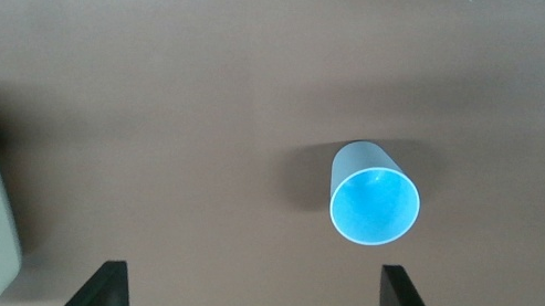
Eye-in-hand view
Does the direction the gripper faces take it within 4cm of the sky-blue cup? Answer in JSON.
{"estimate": false}

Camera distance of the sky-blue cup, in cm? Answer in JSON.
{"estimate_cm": 42.2}

